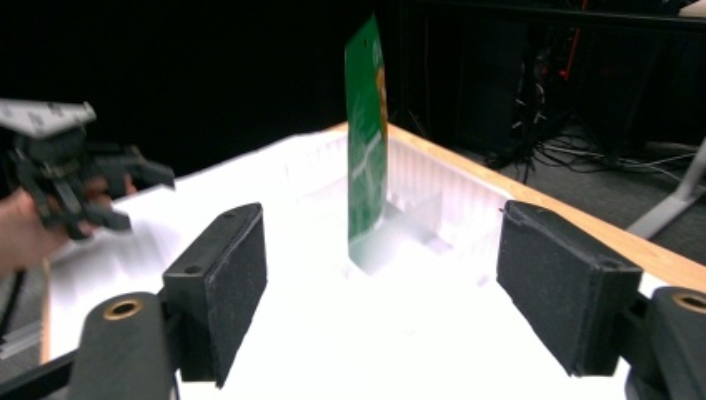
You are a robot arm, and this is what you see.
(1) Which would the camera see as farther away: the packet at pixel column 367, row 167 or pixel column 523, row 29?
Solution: Pixel column 523, row 29
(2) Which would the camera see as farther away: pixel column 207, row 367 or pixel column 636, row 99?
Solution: Pixel column 636, row 99
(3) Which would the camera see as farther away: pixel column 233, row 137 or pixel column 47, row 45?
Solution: Pixel column 233, row 137
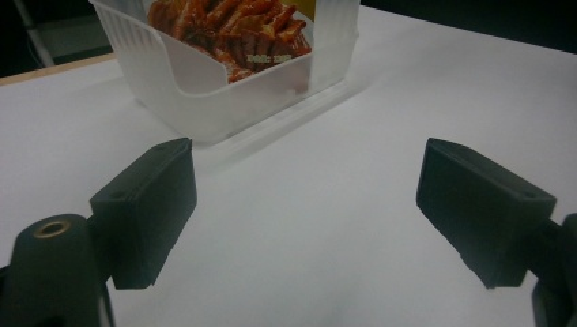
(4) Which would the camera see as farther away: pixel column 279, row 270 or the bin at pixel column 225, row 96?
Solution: The bin at pixel column 225, row 96
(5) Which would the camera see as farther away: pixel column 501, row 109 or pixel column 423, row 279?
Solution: Pixel column 501, row 109
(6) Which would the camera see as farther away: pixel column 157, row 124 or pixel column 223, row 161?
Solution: Pixel column 157, row 124
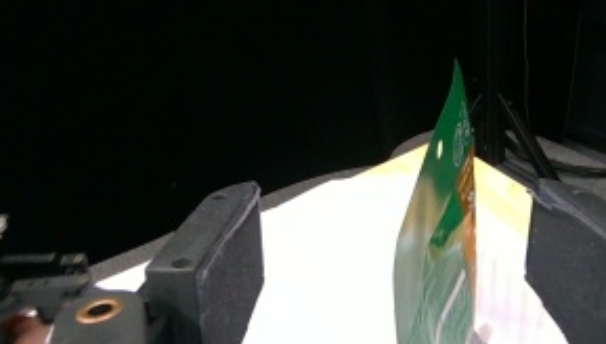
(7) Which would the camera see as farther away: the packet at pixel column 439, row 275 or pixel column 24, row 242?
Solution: Pixel column 24, row 242
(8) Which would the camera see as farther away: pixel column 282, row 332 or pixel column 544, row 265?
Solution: Pixel column 282, row 332
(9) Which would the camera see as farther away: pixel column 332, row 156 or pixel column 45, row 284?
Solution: Pixel column 332, row 156
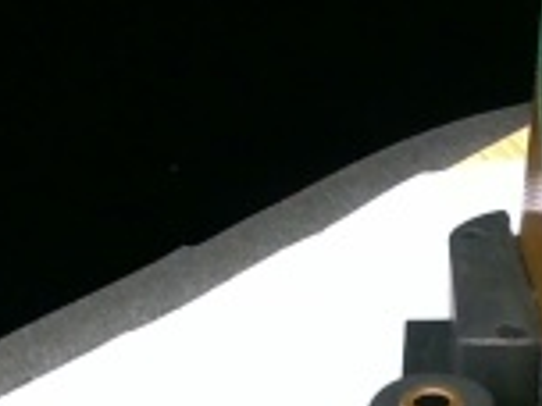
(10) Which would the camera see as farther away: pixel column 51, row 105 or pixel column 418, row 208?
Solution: Pixel column 51, row 105
